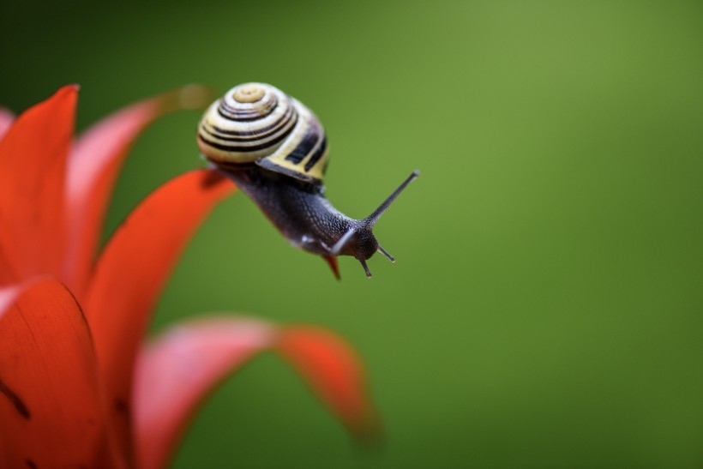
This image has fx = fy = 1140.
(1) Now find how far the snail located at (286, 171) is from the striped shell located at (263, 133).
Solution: approximately 7 millimetres
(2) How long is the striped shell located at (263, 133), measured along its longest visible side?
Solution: approximately 19 millimetres
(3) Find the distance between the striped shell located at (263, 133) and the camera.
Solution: approximately 168 millimetres
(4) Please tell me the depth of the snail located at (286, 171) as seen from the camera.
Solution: approximately 169 millimetres
